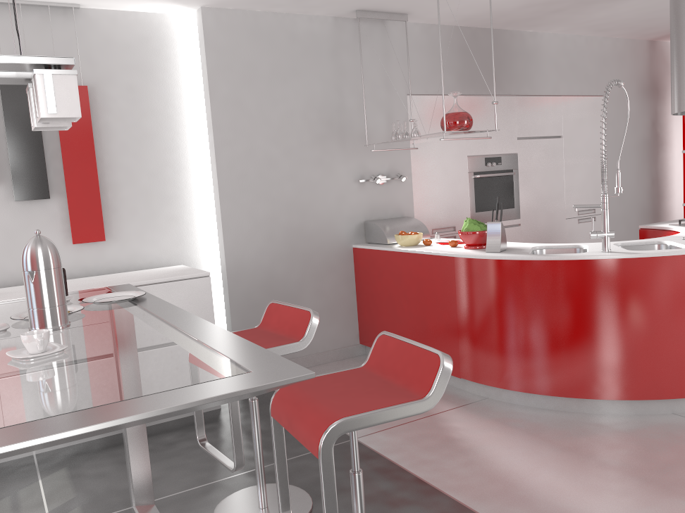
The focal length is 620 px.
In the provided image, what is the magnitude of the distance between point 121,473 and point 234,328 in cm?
147

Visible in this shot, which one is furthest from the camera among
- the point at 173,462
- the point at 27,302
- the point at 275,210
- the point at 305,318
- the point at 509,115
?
the point at 509,115

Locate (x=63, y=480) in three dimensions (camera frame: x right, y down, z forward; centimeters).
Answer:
(-138, 111, 307)

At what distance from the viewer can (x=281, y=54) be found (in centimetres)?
447

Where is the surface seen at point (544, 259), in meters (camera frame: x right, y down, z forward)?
(1.10, 0.02, 3.41)

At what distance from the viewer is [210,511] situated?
2.67 metres

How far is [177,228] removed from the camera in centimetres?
438

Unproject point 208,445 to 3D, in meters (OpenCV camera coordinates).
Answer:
(-0.57, 0.80, 2.63)

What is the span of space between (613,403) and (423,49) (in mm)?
3110

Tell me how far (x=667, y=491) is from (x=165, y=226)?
3.32 m

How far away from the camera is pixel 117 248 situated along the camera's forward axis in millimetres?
4187

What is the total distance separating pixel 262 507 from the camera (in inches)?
104

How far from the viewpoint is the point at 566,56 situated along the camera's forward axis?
593 centimetres

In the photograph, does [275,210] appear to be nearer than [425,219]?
Yes

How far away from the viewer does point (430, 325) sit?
4126 millimetres

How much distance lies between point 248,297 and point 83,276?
1.11 meters

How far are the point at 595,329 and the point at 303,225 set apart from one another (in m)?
2.18

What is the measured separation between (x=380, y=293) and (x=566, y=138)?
2710 millimetres

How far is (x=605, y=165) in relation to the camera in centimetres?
333

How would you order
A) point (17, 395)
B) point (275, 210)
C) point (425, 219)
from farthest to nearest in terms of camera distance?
point (425, 219) → point (275, 210) → point (17, 395)

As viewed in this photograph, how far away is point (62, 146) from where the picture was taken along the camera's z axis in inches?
154

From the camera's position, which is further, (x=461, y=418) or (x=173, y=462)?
(x=461, y=418)

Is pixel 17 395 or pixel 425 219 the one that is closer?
pixel 17 395
